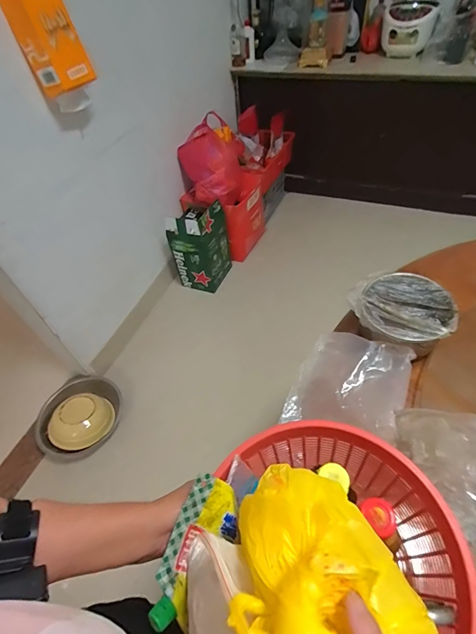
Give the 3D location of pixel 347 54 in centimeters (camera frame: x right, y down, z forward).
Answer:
(59.0, -141.3, 187.5)

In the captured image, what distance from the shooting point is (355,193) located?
2205 mm

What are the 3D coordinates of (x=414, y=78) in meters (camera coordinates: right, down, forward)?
(0.860, -1.161, 1.696)

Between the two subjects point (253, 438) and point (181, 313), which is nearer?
point (253, 438)

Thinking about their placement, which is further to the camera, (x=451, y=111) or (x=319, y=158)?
(x=319, y=158)

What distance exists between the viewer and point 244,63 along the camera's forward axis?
1947 millimetres

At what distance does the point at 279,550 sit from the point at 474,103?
2164 mm

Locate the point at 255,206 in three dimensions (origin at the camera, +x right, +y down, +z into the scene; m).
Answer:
(0.090, -0.567, 1.784)

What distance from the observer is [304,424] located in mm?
471

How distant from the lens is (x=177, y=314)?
1.75 m

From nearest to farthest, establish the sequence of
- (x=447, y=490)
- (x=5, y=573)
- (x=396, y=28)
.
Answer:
(x=5, y=573) < (x=447, y=490) < (x=396, y=28)

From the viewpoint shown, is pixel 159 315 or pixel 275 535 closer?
pixel 275 535

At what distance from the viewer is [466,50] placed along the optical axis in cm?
158.3

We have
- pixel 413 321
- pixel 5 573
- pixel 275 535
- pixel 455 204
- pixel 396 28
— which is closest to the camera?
pixel 275 535

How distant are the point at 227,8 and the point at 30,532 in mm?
2599

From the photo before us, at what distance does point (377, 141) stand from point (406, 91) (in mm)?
267

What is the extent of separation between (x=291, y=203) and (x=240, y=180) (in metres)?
0.63

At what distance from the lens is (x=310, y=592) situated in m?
0.20

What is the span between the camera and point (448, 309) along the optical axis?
1.941ft

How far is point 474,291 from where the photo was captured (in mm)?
720

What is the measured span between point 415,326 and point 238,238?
4.358 feet

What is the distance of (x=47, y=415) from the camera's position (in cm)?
134.0

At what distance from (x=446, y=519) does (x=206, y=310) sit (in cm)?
145.5
